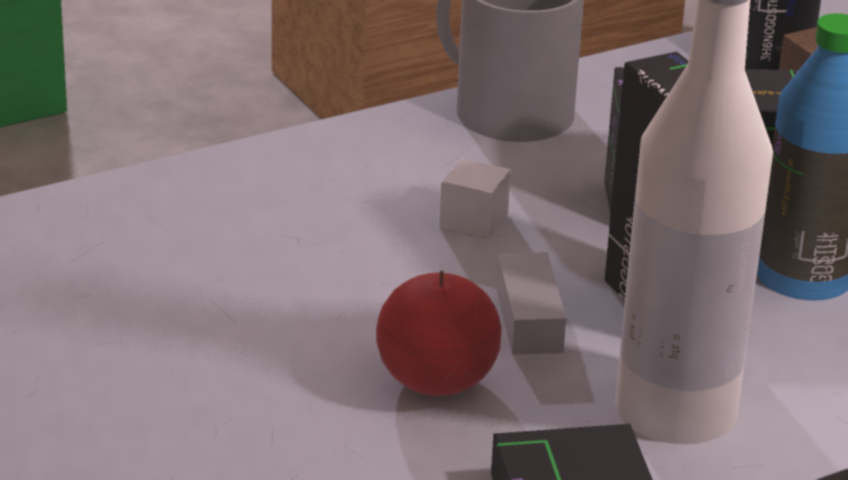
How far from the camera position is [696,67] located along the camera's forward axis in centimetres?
126.7

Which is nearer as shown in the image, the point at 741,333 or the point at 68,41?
the point at 741,333

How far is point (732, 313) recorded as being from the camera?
1.329m

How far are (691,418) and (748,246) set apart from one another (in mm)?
119

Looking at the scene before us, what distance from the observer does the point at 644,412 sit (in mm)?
1369

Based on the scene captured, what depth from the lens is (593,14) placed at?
293.5 cm

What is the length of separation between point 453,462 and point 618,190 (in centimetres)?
23.7

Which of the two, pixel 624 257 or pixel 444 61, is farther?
pixel 444 61

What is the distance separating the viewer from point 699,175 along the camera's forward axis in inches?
50.13

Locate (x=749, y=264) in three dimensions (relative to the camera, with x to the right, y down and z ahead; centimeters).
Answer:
(19.0, 1.4, 131.9)

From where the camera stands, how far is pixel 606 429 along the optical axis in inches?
52.35

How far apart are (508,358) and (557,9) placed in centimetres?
30.9

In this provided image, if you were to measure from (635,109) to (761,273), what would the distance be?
6.64 inches

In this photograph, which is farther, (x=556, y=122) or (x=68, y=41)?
(x=68, y=41)

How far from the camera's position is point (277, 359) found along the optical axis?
4.699 ft

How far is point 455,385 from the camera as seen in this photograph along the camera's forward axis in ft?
4.518

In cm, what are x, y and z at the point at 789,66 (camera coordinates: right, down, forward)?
(27.2, -12.9, 168.4)

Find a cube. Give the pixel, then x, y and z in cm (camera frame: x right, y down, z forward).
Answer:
[474,198], at (3.5, -2.8, 155.0)
